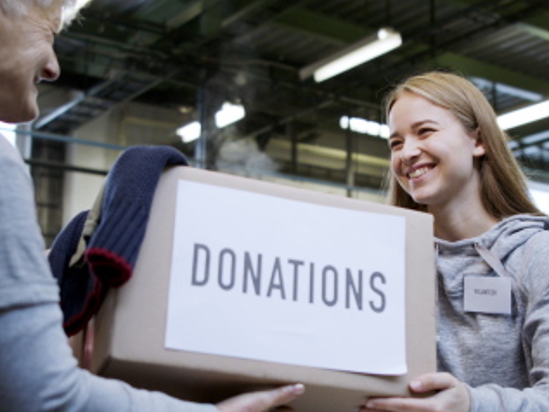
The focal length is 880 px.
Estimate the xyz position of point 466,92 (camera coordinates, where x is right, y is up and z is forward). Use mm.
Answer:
(327, 193, 1489)

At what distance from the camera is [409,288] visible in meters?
0.94

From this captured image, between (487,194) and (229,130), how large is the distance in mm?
6710

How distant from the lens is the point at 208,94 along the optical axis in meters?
8.22

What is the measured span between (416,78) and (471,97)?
0.34 ft

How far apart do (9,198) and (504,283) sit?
2.48 feet

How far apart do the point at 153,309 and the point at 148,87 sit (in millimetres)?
7422

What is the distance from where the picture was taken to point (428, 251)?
977 millimetres

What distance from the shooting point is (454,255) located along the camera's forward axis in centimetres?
139

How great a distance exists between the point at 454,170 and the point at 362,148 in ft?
25.7

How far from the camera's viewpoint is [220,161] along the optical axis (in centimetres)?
803

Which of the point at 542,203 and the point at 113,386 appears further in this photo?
the point at 542,203

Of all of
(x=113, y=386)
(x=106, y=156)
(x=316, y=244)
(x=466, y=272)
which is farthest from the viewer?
(x=106, y=156)

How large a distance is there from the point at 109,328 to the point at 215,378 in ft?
0.37

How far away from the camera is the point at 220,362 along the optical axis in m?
0.84

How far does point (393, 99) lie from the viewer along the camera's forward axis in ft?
5.06

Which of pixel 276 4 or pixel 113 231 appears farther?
pixel 276 4

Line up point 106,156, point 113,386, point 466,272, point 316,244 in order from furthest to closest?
point 106,156
point 466,272
point 316,244
point 113,386

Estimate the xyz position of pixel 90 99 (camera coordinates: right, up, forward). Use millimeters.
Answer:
(-1560, 906, 7717)

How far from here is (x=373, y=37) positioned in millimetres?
7394

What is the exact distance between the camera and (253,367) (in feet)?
2.79

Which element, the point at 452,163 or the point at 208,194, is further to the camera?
the point at 452,163

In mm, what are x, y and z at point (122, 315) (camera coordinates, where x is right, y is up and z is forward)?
(-142, -103, 837)
